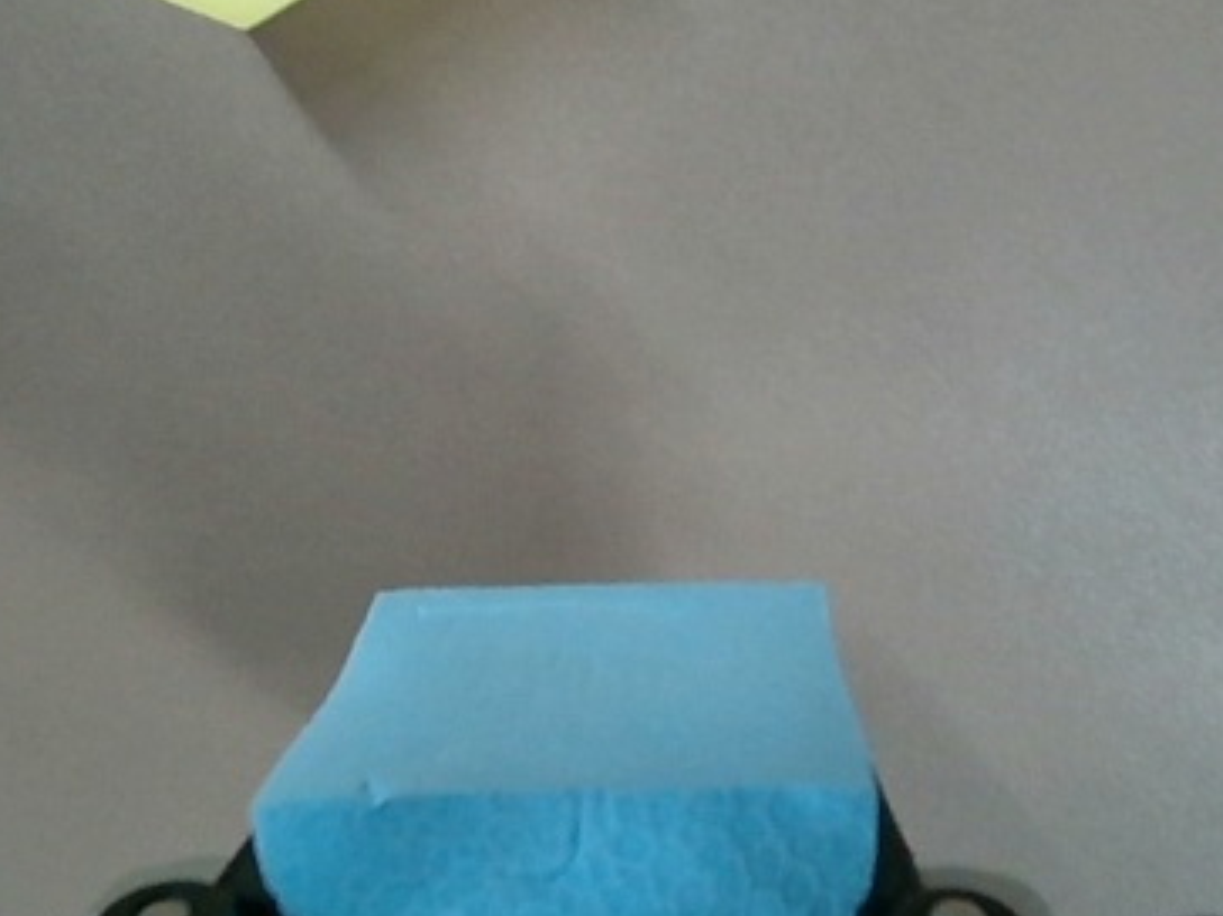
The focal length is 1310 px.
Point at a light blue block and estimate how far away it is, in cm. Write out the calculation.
Position in the image: (564, 833)
Opposite edges: (261, 863), (870, 863)
Apparent span = 870 - 261 = 609 px
Actual span ≈ 5.6 cm
Depth = focal length × actual span / apparent span = 1310 × 5.6 / 609 = 12.0 cm
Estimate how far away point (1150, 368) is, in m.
0.228
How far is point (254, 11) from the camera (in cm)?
21.5
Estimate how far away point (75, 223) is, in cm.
22.6
